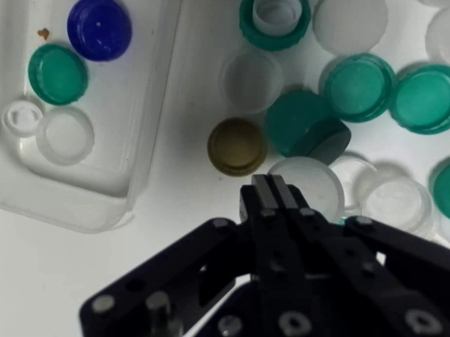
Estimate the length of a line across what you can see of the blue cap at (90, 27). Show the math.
Real size ≈ 4.2 cm
Opposite edges: (67, 27), (131, 27)
Size in the image = 131 - 67 = 64 px
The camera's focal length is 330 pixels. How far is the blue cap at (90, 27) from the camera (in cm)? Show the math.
Distance from the camera = focal length * real size / size in the image = 330 * 4.2 / 64 = 21.7 cm
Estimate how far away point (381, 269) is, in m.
0.088
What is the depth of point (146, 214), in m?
0.254
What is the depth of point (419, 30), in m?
0.194
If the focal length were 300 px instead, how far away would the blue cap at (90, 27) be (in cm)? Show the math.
Distance from the camera = focal length * real size / size in the image = 300 * 4.2 / 64 = 19.7 cm
